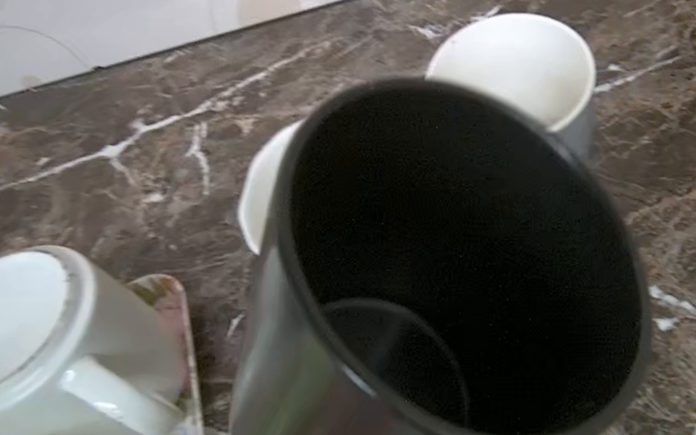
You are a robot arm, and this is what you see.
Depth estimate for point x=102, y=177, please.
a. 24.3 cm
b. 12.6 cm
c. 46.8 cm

c

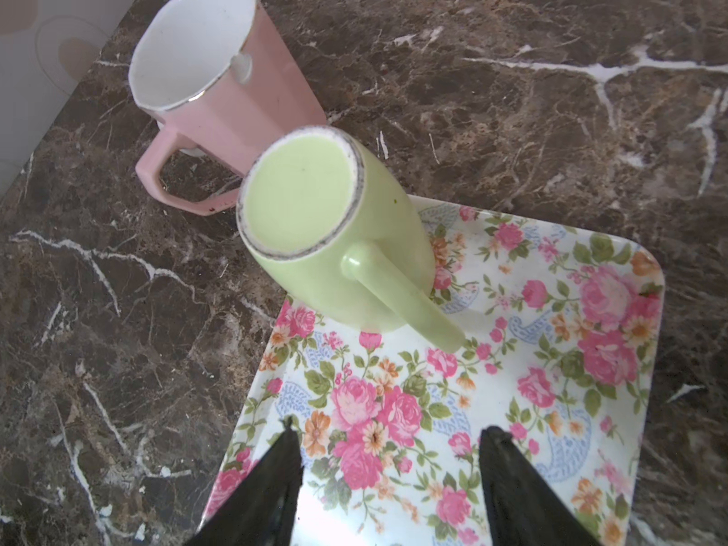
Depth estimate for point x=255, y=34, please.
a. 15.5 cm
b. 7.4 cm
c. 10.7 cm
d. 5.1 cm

a

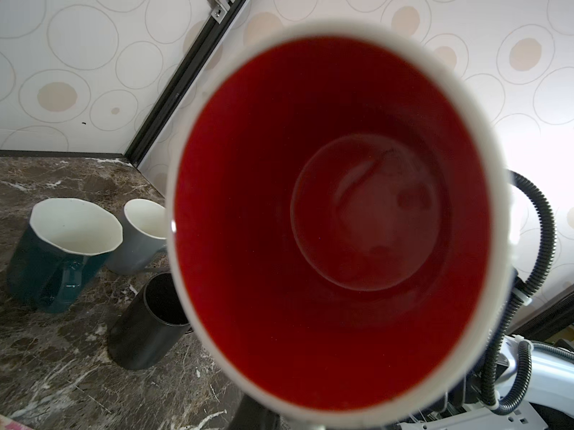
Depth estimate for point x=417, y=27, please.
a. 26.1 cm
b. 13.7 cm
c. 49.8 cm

c

